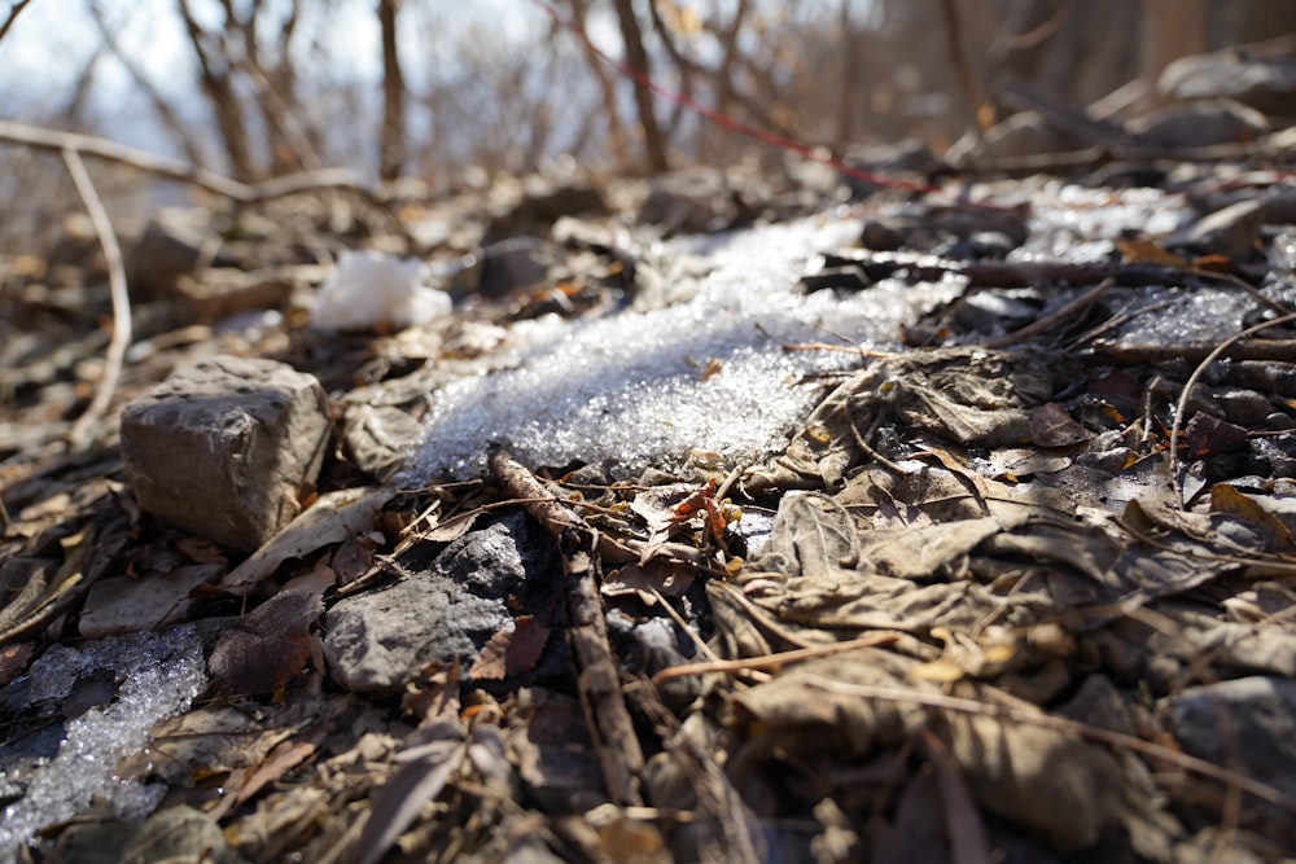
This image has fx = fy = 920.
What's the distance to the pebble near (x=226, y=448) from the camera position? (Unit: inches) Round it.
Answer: 11
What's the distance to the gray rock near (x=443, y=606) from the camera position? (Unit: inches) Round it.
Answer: 10
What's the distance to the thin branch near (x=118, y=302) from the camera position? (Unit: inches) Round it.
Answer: 20
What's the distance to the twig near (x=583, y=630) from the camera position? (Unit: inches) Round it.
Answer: 9
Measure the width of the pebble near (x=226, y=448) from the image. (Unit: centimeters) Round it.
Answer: 7
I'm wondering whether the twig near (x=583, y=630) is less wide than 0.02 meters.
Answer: yes
